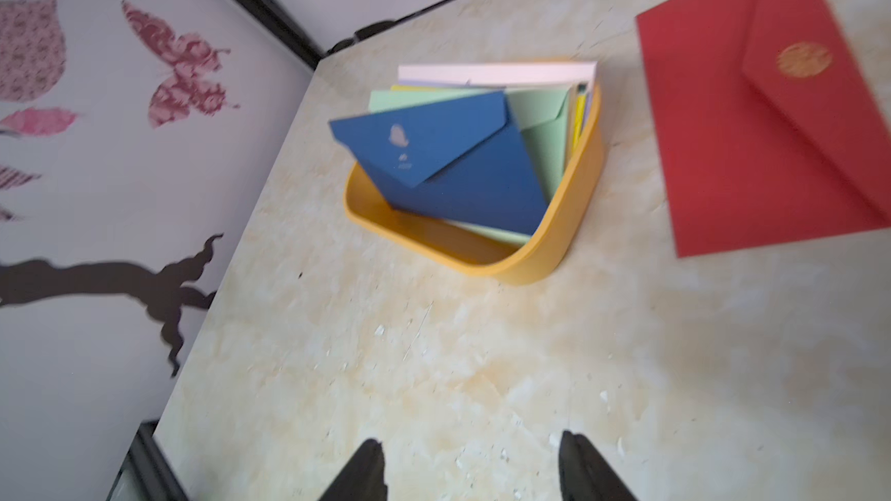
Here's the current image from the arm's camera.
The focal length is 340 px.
If this photo were placed immediately to the left of another photo, would the round gold emblem be closer to the join than to this photo's outer edge?
a) yes
b) no
a
For someone standing in front of the camera and facing it, is the round gold emblem to their right or left?
a) right
b) left
b
A card covers exactly one half of the image, right or left. Which half must it be if the red envelope at 784,166 is showing?
a) left
b) right
a
Calling sorted(objects, key=lambda o: o.y) on pixel coordinates with y pointing down, which is last, the round gold emblem or the red envelope at 784,166?
a) the red envelope
b) the round gold emblem
a
Cutting a strip off one side of this photo to lose the red envelope at 784,166 but keep the navy envelope at 441,156, which side should I cut, left or right?
a) left
b) right
b
